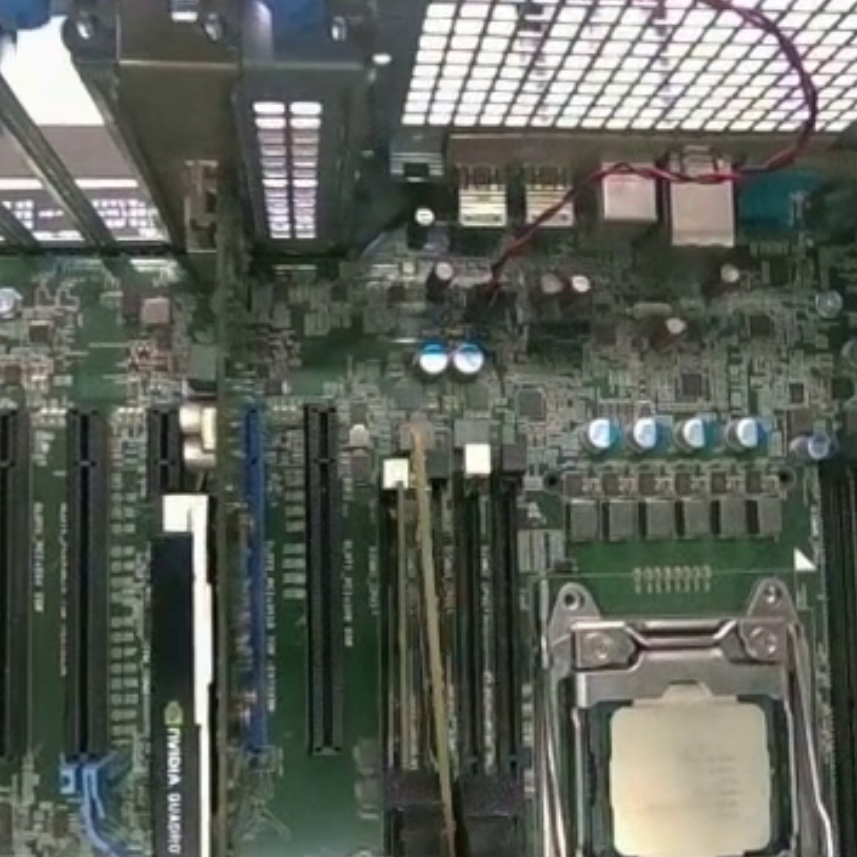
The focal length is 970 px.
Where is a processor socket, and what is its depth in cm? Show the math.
Pixel: (690, 773)
Edge pixels: (541, 749), (815, 742)
Span in the image = √((815 - 541)² + (749 - 742)²) = 274 px
Physical span ≈ 7.6 cm
Distance = focal length × physical span / span in the image = 970 × 7.6 / 274 = 26.9 cm
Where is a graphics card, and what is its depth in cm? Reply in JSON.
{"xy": [178, 676], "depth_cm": 18.5}
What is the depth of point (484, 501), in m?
0.26
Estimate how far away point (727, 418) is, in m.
0.27
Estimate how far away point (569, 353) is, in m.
0.27
